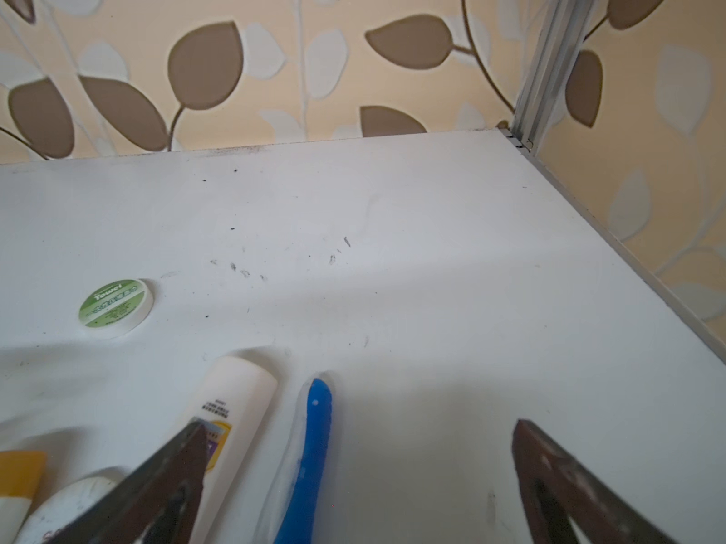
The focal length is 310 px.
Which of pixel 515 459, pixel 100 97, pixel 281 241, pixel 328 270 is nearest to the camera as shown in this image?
pixel 515 459

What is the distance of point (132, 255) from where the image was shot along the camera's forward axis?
0.882 ft

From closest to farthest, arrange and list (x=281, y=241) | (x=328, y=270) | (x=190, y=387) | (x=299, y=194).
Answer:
(x=190, y=387)
(x=328, y=270)
(x=281, y=241)
(x=299, y=194)

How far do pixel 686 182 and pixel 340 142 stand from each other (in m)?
0.35

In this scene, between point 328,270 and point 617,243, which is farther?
point 617,243

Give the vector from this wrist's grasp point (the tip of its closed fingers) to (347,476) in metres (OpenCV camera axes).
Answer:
(-0.006, 0.048, 0.061)

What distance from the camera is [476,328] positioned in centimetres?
21.7

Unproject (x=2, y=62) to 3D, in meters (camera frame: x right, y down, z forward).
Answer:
(-0.437, -0.236, 0.354)

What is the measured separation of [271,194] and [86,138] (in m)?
0.31

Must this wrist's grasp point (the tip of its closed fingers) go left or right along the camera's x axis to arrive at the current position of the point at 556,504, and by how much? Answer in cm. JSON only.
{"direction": "right", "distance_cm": 5.1}

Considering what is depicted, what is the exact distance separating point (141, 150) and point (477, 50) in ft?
1.59

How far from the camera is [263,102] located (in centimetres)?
41.3

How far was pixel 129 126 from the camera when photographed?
41.1 centimetres

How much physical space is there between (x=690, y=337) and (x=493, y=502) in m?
0.19

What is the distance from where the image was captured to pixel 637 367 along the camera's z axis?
199mm

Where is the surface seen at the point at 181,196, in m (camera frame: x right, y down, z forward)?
(-0.204, -0.080, 0.334)

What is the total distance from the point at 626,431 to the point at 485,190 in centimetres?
23.1

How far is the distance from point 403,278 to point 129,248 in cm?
25.1

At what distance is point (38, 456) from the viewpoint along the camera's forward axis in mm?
157

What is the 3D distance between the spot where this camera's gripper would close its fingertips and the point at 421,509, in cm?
8.3

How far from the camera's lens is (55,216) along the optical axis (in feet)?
1.02

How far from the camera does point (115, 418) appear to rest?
0.17 meters

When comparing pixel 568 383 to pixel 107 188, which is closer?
pixel 568 383

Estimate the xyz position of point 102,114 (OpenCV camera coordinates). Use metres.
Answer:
(-0.352, -0.199, 0.399)

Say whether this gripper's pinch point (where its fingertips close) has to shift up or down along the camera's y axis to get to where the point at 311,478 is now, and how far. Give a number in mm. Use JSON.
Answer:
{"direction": "down", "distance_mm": 47}

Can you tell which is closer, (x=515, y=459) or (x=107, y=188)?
(x=515, y=459)

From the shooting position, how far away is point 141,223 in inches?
11.85
